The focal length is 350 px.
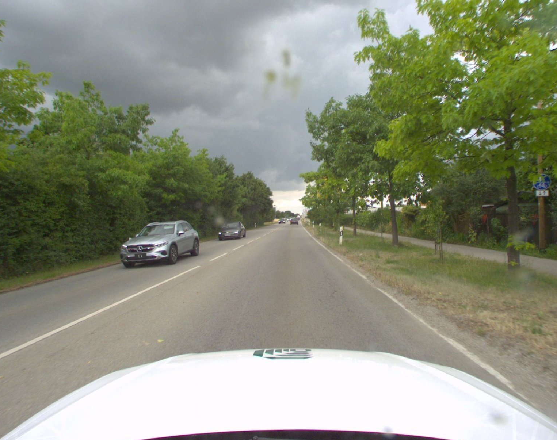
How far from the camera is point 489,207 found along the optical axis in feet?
58.7

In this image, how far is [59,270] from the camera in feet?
39.1

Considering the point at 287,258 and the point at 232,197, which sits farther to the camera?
the point at 232,197

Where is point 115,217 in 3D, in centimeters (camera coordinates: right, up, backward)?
(-895, 13, -1935)

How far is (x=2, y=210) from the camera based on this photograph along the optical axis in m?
11.5

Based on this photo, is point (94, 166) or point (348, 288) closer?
point (348, 288)

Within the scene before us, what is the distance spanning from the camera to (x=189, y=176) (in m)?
27.0

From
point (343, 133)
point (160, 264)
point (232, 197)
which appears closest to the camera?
point (160, 264)

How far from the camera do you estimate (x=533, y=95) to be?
502cm

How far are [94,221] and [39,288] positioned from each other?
27.6 ft

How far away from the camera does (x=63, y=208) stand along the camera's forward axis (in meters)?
14.2

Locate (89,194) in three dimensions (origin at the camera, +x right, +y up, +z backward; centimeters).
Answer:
(-898, 119, -1671)

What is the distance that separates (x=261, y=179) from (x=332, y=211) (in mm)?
32718

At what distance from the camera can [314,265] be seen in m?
11.0

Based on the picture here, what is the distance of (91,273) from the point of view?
11238 millimetres

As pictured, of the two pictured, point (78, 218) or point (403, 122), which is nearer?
point (403, 122)

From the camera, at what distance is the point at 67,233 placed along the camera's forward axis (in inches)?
577

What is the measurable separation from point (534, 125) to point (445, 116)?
1.81 metres

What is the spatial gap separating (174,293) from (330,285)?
3276 millimetres

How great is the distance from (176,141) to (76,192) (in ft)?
39.9

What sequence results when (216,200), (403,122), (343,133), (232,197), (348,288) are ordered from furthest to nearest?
(232,197) → (216,200) → (343,133) → (348,288) → (403,122)

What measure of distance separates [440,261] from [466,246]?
954 cm

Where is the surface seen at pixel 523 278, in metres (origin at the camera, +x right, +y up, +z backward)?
(4.91, -1.15, -7.13)
